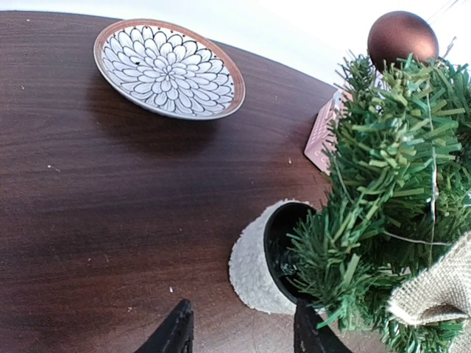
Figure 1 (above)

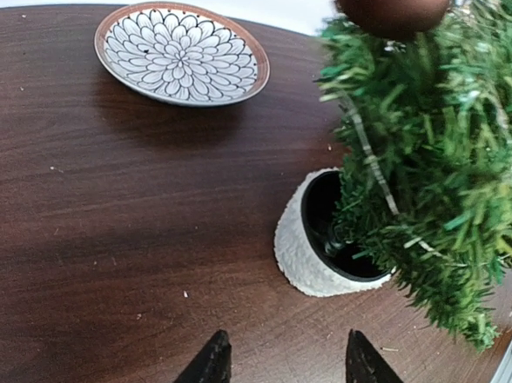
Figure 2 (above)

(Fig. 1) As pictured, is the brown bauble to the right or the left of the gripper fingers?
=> Right
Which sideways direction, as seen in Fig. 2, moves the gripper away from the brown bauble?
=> Left
